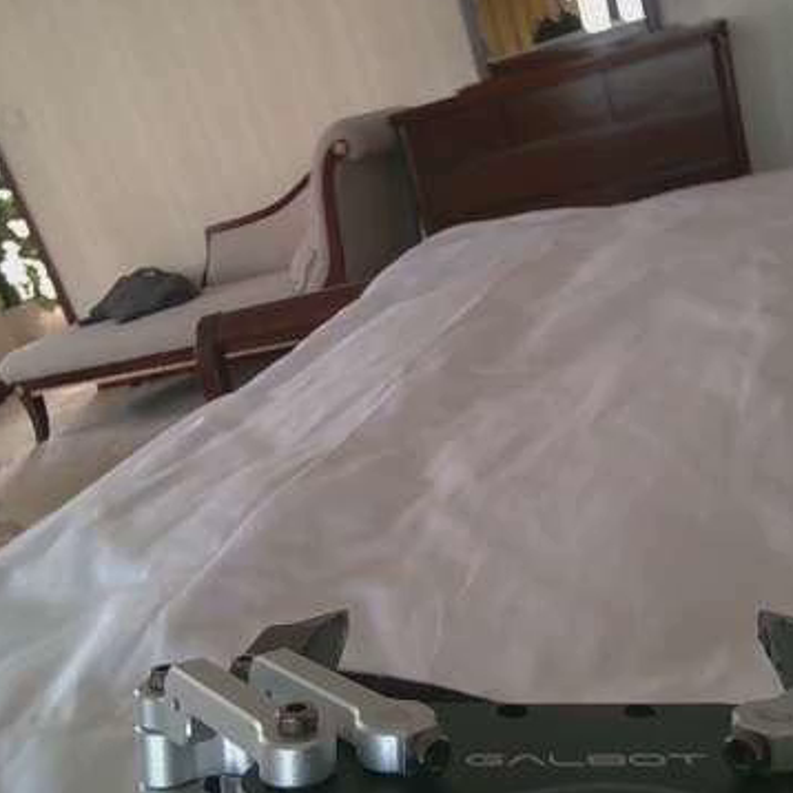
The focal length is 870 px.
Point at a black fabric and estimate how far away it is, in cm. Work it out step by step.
Position in the image: (147, 291)
Opposite edges: (94, 307), (187, 277)
Size in the image = √((187 − 94)² + (307 − 277)²) = 98 px
Actual size ≈ 42.3 cm
Distance from the camera = focal length × actual size ÷ size in the image = 870 × 42.3 ÷ 98 = 375.5 cm
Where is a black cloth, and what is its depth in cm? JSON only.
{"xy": [550, 29], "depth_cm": 316.0}
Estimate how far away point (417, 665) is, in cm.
42.4
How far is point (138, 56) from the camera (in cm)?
362.3
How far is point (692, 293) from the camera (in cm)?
84.2
